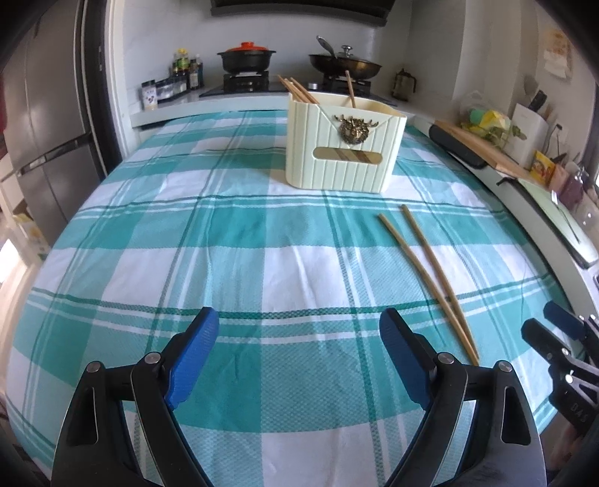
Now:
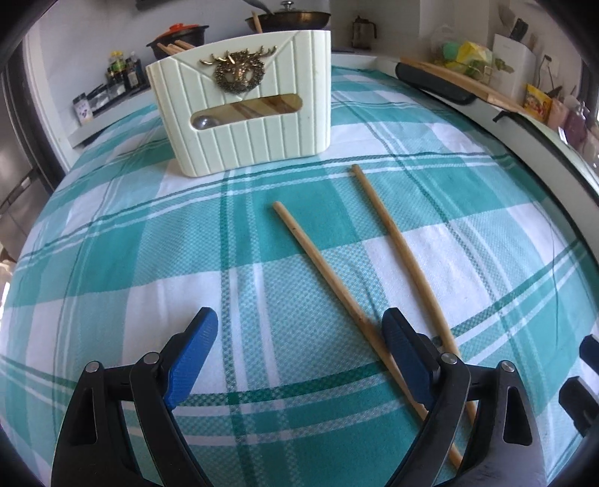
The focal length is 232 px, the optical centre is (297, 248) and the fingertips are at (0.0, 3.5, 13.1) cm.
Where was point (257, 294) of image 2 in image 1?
[359, 262]
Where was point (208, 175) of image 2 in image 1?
[310, 189]
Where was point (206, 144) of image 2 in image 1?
[317, 169]
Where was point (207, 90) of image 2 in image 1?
[332, 136]
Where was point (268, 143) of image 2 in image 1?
[354, 179]
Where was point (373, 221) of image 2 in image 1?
[414, 237]
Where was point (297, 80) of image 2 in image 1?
[383, 145]
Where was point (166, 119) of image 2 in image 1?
[295, 145]
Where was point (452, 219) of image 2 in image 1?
[456, 245]
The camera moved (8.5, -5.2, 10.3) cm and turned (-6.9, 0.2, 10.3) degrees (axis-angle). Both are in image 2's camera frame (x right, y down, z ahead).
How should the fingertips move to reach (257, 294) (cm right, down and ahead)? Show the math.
Same point in image 1: (359, 262)
Lens distortion: small
Without the rotation = (359, 262) rotated by (6.9, -0.2, -10.3) degrees = (357, 223)
Shift in x = 357 - 257 = 100 px
Pixels from centre = 357 - 297 = 60 px
Depth = (focal length * move right - pixels from centre * move ahead) / shift = (232 * 8.5 - 60 * 10.3) / 100 = (1972 - 618) / 100 = 1354 / 100 = 13.5 cm
Right of the camera = (x - centre x) * depth / focal length = (257 - 297) * 13.5 / 232 = -2.3 cm
Down from the camera = (y - centre y) * depth / focal length = (294 - 248) * 13.5 / 232 = 2.7 cm
Offset = (right, down, depth) - fingertips = (-2.3, 2.7, 13.5) - (0.0, 3.5, 13.1) = (-2.3, -0.8, 0.4) cm
Between the fingers? maybe
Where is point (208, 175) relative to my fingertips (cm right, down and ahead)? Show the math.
Same point in image 1: (310, 189)
Lens distortion: too large to triangulate
Depth by eye: about 21.0 cm
Right of the camera: about -8.9 cm
Down from the camera: about -7.2 cm
Offset = (right, down, depth) - fingertips = (-8.9, -7.2, 21.0) - (0.0, 3.5, 13.1) = (-8.9, -10.7, 7.9) cm
Between the fingers? no
